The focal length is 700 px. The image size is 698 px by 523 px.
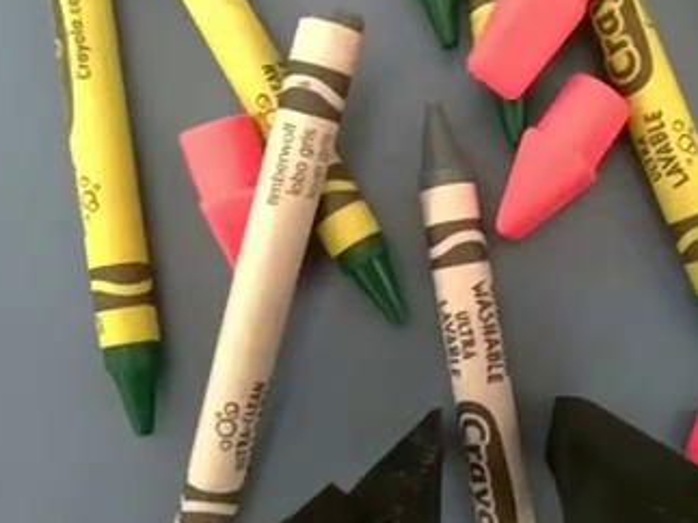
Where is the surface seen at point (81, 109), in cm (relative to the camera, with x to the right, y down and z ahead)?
(-3.7, -2.1, 10.3)

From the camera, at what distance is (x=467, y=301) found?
3.72 inches

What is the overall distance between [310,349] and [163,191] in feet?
0.104

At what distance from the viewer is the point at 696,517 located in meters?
0.062

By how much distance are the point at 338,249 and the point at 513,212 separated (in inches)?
0.97

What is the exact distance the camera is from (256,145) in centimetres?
9.8

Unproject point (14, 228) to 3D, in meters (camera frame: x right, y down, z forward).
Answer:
(-0.050, -0.005, 0.110)

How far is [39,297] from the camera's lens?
0.110 meters

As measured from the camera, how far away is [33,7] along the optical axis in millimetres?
110

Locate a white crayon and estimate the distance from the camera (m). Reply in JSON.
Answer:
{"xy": [269, 286], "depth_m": 0.094}

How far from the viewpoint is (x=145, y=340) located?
10.2 centimetres

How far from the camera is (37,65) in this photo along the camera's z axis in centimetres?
11.0

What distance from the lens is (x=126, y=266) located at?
102 mm

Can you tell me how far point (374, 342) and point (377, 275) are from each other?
1.1cm

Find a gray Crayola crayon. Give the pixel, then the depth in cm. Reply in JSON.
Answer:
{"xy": [482, 452], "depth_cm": 9.4}
